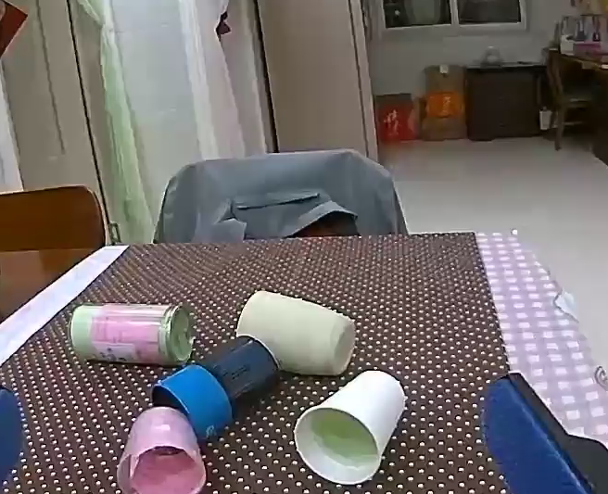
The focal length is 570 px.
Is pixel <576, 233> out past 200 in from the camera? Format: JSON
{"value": false}
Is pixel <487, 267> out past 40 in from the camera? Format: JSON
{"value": false}
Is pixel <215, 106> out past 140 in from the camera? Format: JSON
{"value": false}
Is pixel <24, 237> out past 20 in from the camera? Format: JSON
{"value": true}
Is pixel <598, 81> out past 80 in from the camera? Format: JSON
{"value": true}
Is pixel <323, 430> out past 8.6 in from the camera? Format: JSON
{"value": true}
